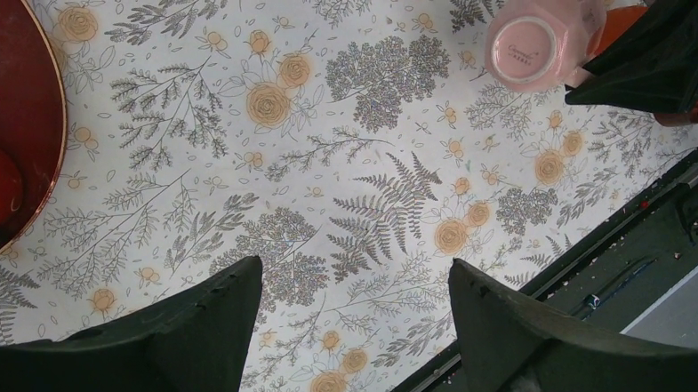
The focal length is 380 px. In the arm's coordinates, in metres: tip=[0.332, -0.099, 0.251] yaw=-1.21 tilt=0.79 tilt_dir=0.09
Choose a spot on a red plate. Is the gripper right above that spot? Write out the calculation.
Red plate: at (22, 104)
Going straight down, the gripper lands at: (292, 207)
Error right in the image ≈ -0.214 m
Error up in the image ≈ 0.087 m
Image right, in the arm's axes = (cos(yaw), sin(yaw)) = (cos(-1.21), sin(-1.21)) = (0.353, -0.936)
Image up, in the arm's axes = (-sin(yaw), cos(yaw)) = (0.936, 0.353)
Move = error right × image right + error up × image up = -0.214 × (0.353, -0.936) + 0.087 × (0.936, 0.353) = (0.006, 0.231) m
New position = tip + move = (0.332, -0.099) + (0.006, 0.231) = (0.338, 0.132) m
Distance to move = √(0.006² + 0.231²) = 0.231 m
Lined up (within 0.02 m)? 0.231 ≥ 0.02, so no
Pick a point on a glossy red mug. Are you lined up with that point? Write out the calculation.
Glossy red mug: at (2, 186)
Going straight down, the gripper lands at: (292, 207)
Error right in the image ≈ -0.217 m
Error up in the image ≈ 0.023 m
Image right, in the arm's axes = (cos(yaw), sin(yaw)) = (cos(-1.21), sin(-1.21)) = (0.353, -0.936)
Image up, in the arm's axes = (-sin(yaw), cos(yaw)) = (0.936, 0.353)
Move = error right × image right + error up × image up = -0.217 × (0.353, -0.936) + 0.023 × (0.936, 0.353) = (-0.055, 0.211) m
New position = tip + move = (0.332, -0.099) + (-0.055, 0.211) = (0.277, 0.112) m
Distance to move = √((-0.055)² + 0.211²) = 0.218 m
Lined up (within 0.02 m)? 0.218 ≥ 0.02, so no
